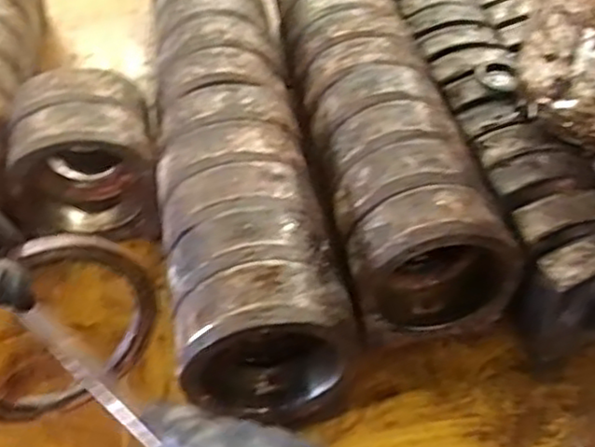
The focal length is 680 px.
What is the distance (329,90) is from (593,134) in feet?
1.329

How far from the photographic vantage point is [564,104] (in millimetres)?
989

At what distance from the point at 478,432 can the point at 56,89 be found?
81.7cm

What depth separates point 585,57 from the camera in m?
0.921

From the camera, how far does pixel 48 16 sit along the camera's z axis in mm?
1638

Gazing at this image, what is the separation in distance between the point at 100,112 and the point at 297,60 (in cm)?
36.1

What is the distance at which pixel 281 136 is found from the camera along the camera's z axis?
1.017m

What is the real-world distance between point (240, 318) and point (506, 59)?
684mm

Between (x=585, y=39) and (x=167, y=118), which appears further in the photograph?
(x=167, y=118)

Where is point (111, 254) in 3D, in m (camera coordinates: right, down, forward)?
(-0.136, 0.023, 0.503)

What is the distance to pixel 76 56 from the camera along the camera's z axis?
5.063 feet

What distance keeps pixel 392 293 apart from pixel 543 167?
0.951 feet

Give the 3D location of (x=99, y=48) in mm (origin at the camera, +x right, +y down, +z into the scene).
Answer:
(-450, -398, 1579)

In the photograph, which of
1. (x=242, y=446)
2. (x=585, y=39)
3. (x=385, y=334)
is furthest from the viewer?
(x=385, y=334)

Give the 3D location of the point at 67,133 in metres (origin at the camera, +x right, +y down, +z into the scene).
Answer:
(-0.335, -0.130, 1.012)

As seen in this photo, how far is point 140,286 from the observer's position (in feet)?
1.733

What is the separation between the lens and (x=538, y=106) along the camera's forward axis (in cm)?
103.7

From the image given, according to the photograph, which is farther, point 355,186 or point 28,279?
point 355,186

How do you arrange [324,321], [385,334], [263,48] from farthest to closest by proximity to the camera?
[263,48], [385,334], [324,321]

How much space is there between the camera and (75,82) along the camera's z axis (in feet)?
3.588

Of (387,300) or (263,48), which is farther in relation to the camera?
(263,48)

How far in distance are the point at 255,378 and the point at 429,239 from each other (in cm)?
30.5

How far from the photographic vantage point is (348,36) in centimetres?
116.7
